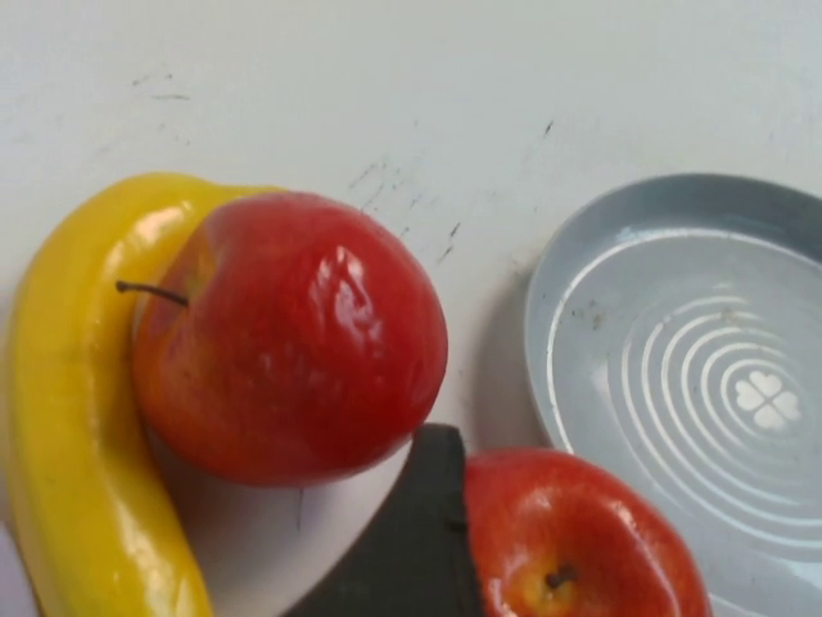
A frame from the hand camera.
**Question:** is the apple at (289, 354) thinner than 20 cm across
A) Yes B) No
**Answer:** A) Yes

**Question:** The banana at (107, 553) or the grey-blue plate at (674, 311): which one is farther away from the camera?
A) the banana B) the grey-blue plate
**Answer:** B) the grey-blue plate

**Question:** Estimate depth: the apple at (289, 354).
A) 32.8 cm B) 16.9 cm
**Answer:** B) 16.9 cm

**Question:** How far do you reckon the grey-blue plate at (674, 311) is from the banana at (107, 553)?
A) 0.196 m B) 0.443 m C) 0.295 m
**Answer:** A) 0.196 m

